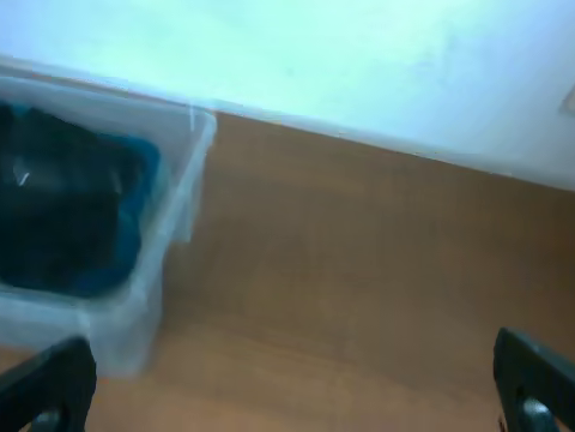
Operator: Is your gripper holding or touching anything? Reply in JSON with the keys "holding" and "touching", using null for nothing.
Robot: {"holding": null, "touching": null}
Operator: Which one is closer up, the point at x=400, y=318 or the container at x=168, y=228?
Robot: container at x=168, y=228
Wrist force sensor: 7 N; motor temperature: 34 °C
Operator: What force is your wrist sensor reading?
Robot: My wrist force sensor is reading 7 N.
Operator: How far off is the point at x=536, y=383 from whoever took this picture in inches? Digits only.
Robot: 3.2
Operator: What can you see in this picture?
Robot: A blurry view of a brown wooden surface against a pale wall, with a clear plastic container holding something dark and blue on the left and two dark gripper fingers at the bottom corners.
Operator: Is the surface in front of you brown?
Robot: Yes, the surface is brown.
